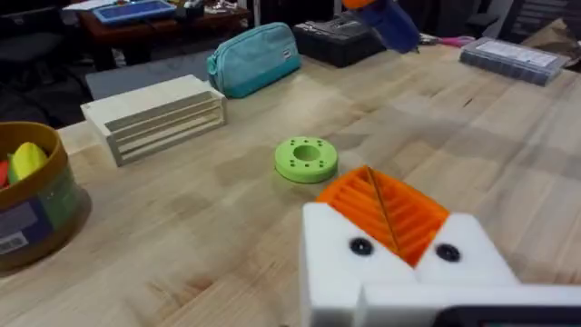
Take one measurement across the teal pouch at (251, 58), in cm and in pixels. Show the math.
True size ≈ 10.5 cm
Edges: (239, 34), (265, 85)
Size in pixels = √((265 - 239)² + (85 - 34)²) = 57 px
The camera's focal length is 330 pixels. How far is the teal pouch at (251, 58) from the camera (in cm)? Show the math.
Depth = focal length × true size / size in pixels = 330 × 10.5 / 57 = 60.8 cm
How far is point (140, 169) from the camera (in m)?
0.458
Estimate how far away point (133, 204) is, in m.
0.403
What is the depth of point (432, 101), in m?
0.634
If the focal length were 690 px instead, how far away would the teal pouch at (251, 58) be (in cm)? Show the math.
Depth = focal length × true size / size in pixels = 690 × 10.5 / 57 = 127.1 cm
